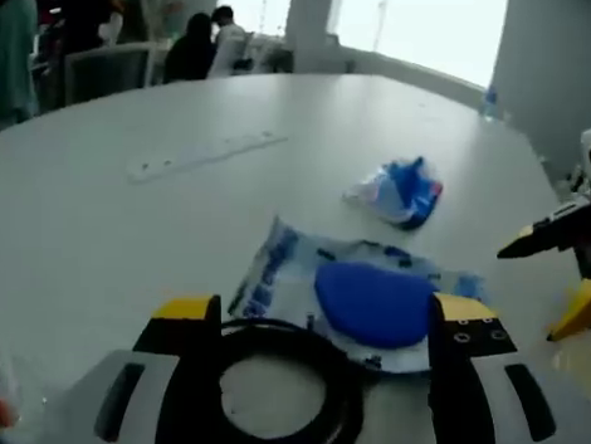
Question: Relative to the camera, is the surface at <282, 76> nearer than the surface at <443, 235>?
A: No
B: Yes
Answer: A: No

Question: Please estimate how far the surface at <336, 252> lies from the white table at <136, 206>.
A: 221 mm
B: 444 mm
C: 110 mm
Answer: A: 221 mm

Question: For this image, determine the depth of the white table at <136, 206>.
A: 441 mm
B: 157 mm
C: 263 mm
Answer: C: 263 mm

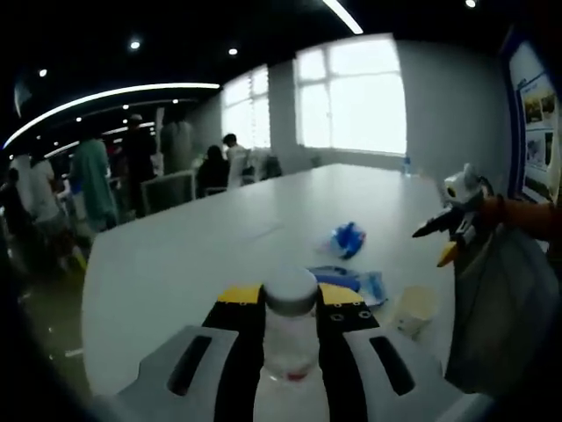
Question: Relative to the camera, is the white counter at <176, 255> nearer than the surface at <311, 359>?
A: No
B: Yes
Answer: A: No

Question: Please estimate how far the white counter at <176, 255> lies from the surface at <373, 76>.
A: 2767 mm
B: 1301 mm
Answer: A: 2767 mm

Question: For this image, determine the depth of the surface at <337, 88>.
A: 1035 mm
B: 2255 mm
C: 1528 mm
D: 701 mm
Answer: B: 2255 mm

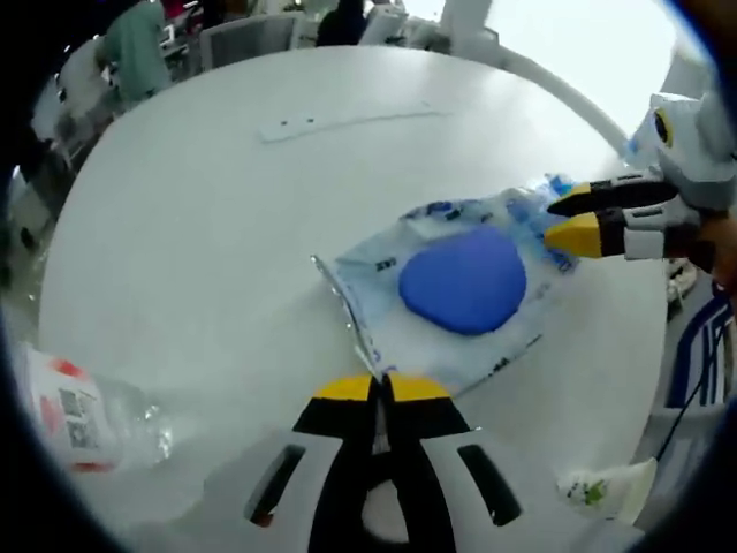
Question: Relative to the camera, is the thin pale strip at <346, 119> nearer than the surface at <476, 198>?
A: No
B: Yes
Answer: A: No

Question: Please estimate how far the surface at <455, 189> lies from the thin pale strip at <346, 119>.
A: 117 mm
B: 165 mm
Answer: B: 165 mm

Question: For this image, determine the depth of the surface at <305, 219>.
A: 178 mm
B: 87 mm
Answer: A: 178 mm

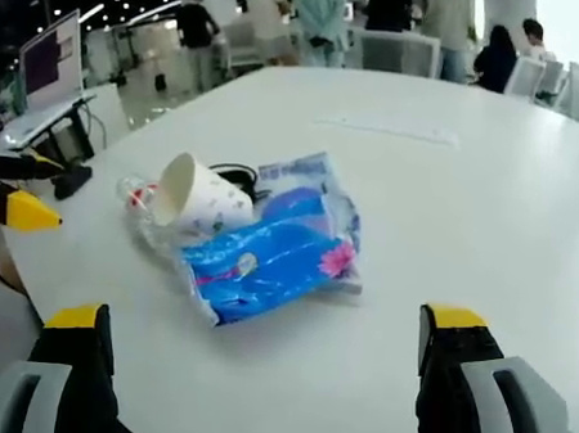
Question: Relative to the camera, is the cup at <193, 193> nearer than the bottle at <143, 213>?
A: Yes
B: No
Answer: A: Yes

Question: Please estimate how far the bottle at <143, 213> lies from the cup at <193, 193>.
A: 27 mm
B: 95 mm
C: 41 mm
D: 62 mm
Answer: B: 95 mm

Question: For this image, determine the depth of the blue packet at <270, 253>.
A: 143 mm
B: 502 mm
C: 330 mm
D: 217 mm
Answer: D: 217 mm

